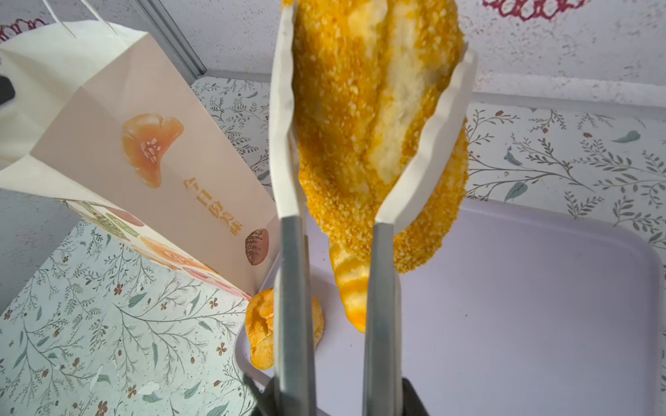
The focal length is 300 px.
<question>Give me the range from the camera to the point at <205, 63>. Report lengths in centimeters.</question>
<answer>Somewhere near 79.9 centimeters.</answer>
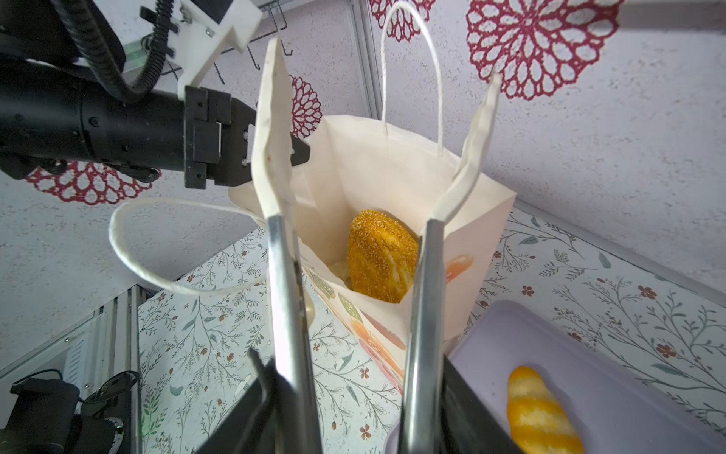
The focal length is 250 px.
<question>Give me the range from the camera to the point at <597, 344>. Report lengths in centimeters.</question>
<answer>Somewhere near 32.6 centimeters.</answer>
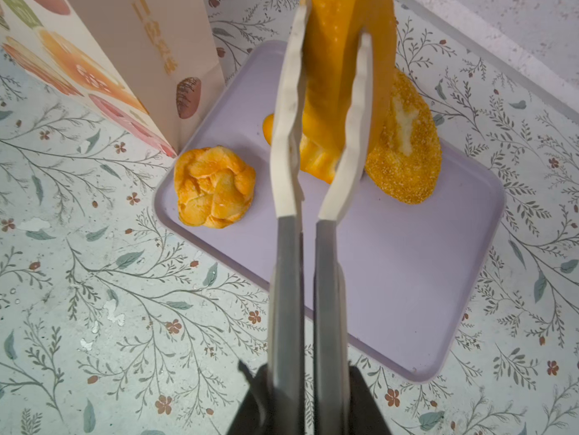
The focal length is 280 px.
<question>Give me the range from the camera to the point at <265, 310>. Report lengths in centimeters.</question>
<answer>Somewhere near 32.4 centimeters.</answer>
